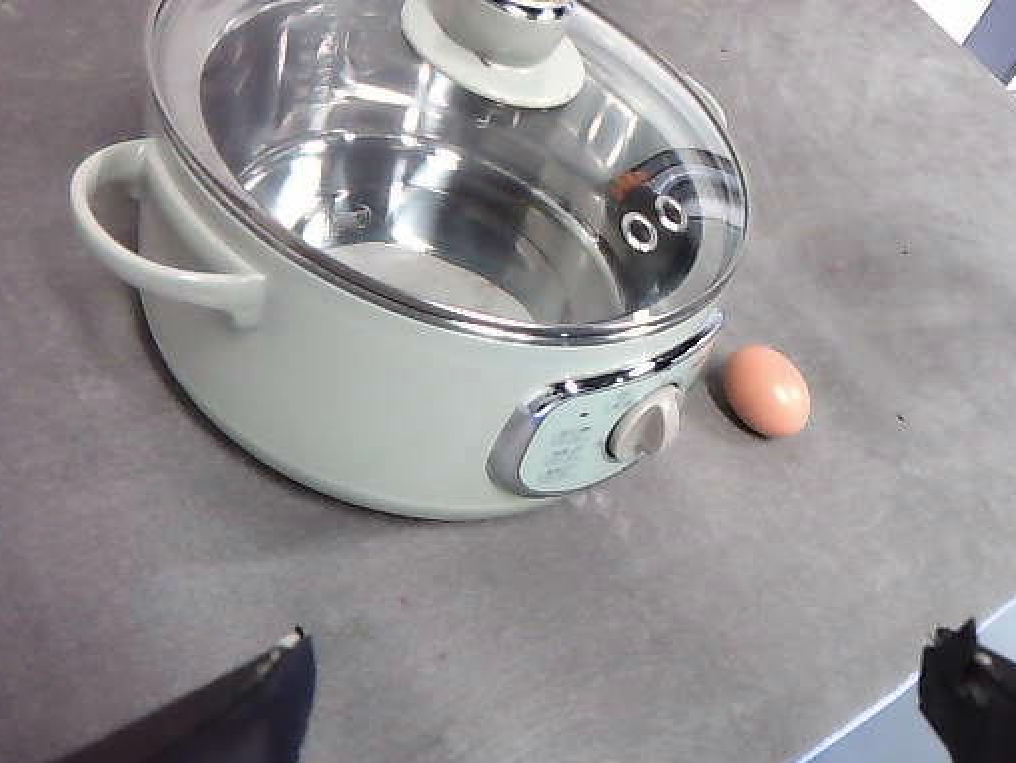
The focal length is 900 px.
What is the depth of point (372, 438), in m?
0.33
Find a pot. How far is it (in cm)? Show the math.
Location: (370, 340)
Endpoints: (100, 260), (739, 260)
Size in the image = 739 - 100 = 639 px
True size ~ 23.0 cm
Distance from the camera = focal length * true size / size in the image = 900 * 23.0 / 639 = 32.4 cm
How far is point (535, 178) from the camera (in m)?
0.47
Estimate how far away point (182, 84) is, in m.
0.32
